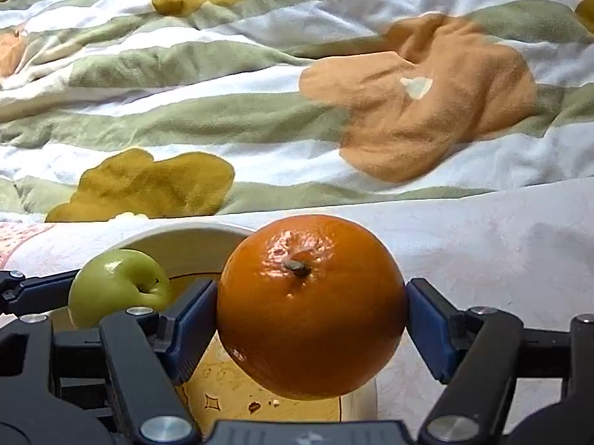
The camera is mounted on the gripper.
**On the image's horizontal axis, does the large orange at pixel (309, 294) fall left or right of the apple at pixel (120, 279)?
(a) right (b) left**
(a)

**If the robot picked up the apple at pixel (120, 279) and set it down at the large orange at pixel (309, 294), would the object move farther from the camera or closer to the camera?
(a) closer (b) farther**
(a)

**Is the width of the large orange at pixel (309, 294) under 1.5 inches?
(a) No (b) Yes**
(a)

